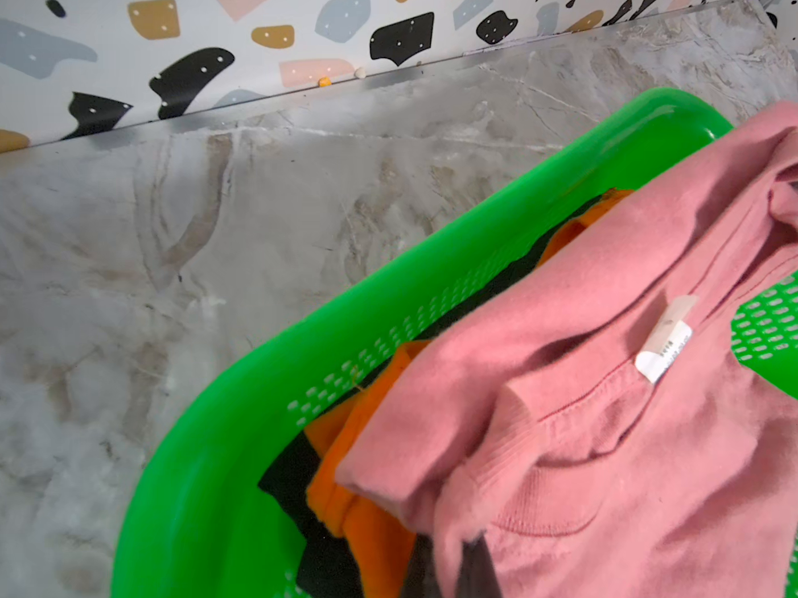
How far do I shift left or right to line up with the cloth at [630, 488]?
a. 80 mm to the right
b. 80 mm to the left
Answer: a
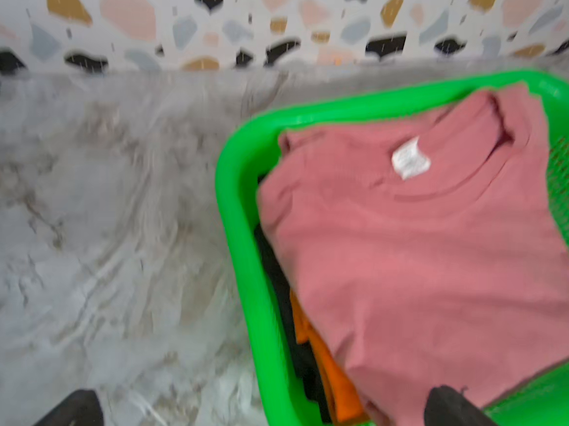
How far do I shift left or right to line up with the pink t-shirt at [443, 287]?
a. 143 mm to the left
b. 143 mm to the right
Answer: b
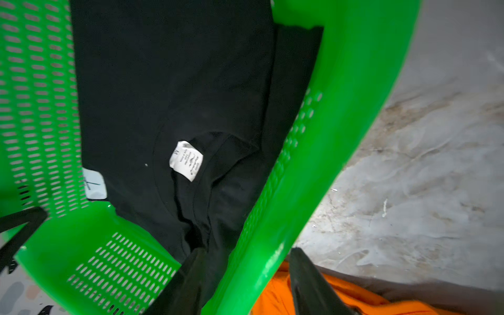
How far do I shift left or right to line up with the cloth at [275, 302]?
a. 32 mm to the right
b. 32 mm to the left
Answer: a
